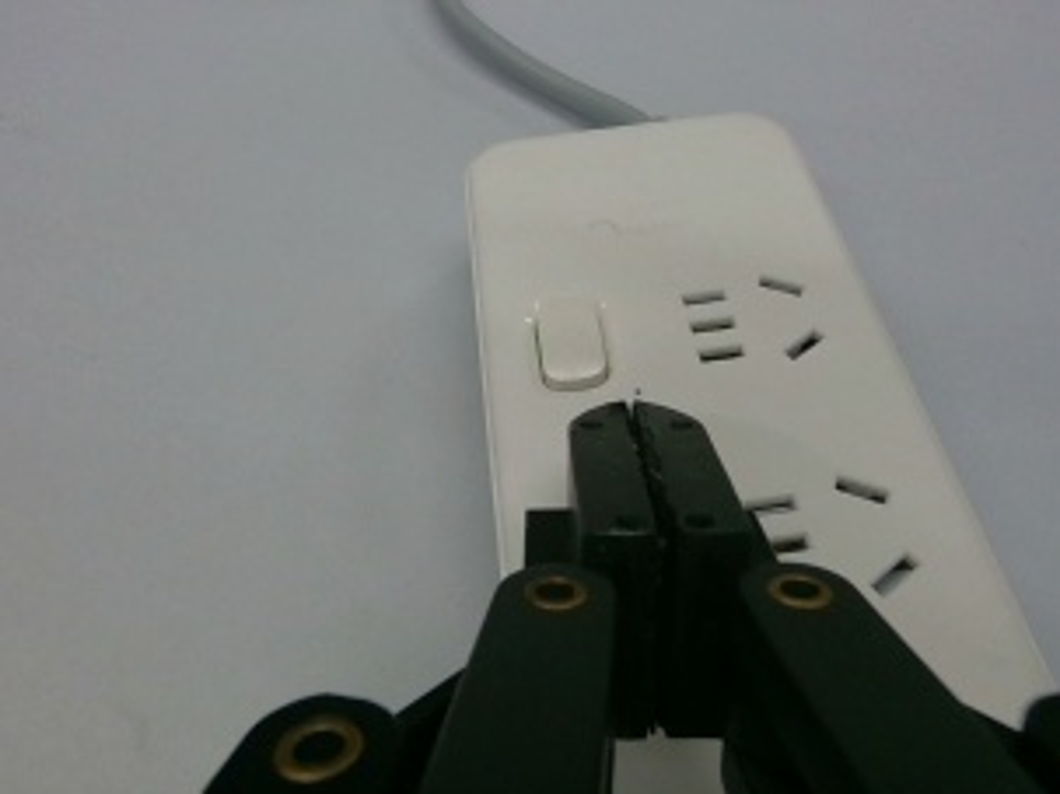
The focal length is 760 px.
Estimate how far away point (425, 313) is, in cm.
17.6
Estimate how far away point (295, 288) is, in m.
0.182
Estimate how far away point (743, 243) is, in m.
0.143
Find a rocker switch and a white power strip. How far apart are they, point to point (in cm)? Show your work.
Rocker switch: at (571, 344), depth ≈ 13.0 cm
White power strip: at (662, 330), depth ≈ 13.3 cm
Difference in the image plane ≈ 1.6 cm
Depth difference = 13.3 - 13.0 = 0.3 cm
Straight-line distance = sqrt(difference in the image plane^2 + depth difference^2) = sqrt(1.6^2 + 0.3^2) = 1.6 cm
